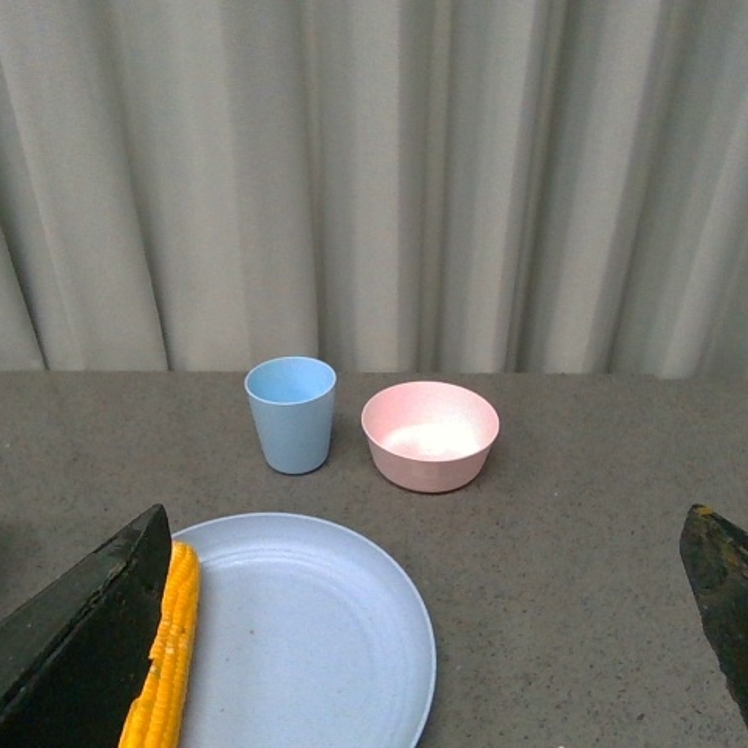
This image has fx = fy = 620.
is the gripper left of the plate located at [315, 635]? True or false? False
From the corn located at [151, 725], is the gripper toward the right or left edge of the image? Right
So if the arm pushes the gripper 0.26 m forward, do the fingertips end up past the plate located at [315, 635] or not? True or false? True
